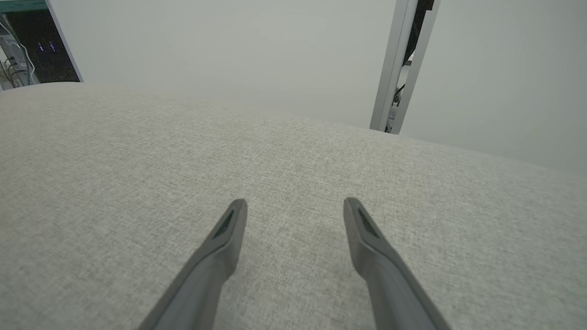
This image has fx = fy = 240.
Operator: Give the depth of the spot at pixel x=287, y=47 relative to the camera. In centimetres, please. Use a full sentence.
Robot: In this image, the depth of the spot at pixel x=287, y=47 is roughly 52 centimetres.
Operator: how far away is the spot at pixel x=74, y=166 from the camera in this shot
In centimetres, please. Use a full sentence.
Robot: From the lens, the spot at pixel x=74, y=166 is about 16 centimetres away.
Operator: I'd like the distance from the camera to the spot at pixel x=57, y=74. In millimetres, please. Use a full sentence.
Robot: From the viewpoint of this photo, the spot at pixel x=57, y=74 is 1368 millimetres away.
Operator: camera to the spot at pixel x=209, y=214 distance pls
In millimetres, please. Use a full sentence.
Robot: The distance from the camera to the spot at pixel x=209, y=214 is 126 millimetres.
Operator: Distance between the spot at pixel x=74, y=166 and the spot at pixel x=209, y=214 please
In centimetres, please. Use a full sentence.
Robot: The straight-line distance between the spot at pixel x=74, y=166 and the spot at pixel x=209, y=214 is 12 centimetres.
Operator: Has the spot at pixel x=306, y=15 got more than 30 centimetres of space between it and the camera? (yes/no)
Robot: Yes
